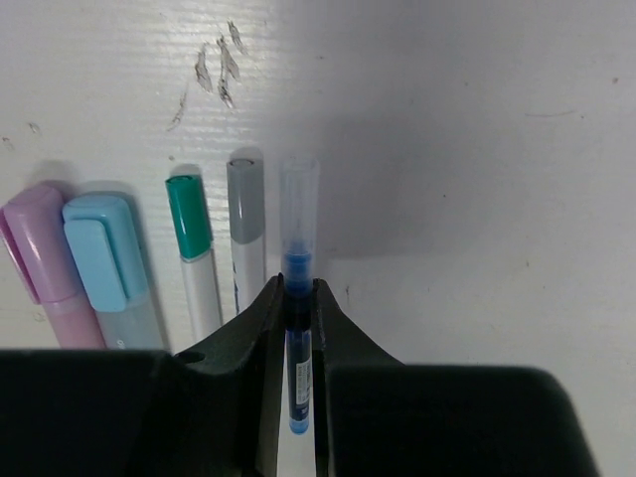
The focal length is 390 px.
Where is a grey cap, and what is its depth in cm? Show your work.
Pixel: (246, 199)
Edges: (229, 201), (263, 200)
Size in the image = √((263 - 229)² + (201 - 200)²) = 34 px
True size ≈ 1.4 cm
Depth = focal length × true size / size in the image = 390 × 1.4 / 34 = 16.1 cm
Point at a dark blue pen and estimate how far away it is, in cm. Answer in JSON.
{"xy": [298, 343], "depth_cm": 14.2}
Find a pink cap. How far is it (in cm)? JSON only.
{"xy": [40, 253], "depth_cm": 13.9}
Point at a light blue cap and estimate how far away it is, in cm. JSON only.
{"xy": [98, 263], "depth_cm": 14.6}
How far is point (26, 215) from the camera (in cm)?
13.2
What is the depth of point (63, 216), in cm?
14.4
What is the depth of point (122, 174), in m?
0.147
